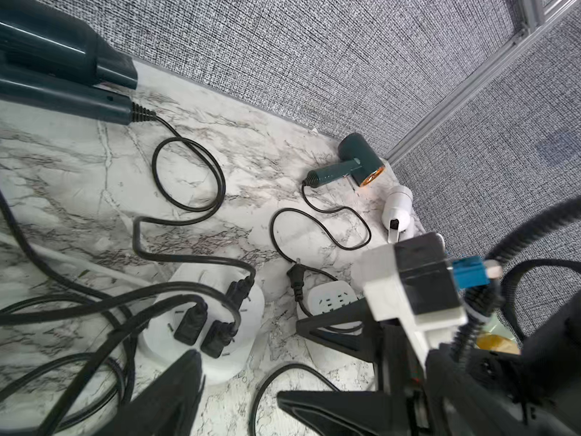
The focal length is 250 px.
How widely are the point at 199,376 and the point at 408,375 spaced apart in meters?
0.116

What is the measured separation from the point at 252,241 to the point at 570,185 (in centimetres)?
72.5

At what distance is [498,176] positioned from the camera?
0.625 m

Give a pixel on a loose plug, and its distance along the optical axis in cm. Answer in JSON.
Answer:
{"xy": [296, 279], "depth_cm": 32.1}

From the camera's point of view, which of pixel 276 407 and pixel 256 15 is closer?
pixel 276 407

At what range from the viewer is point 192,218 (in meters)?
0.305

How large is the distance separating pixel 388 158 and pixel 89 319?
2.897 feet

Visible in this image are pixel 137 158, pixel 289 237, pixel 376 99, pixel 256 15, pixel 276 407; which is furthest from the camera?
pixel 376 99

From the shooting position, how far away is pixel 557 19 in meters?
0.543

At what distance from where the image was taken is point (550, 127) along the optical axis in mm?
549

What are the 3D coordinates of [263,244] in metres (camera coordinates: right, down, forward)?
(-0.036, 0.035, 0.346)

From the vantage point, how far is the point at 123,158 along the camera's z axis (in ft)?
0.962

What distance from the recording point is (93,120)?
296 millimetres

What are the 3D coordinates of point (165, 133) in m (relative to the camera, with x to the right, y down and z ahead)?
(-0.166, -0.106, 0.346)

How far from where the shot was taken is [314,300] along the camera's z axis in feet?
1.019

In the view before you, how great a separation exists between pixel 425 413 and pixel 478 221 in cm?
70.8

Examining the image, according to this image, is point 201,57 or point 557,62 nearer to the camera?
point 201,57

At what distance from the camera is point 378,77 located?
0.599 meters
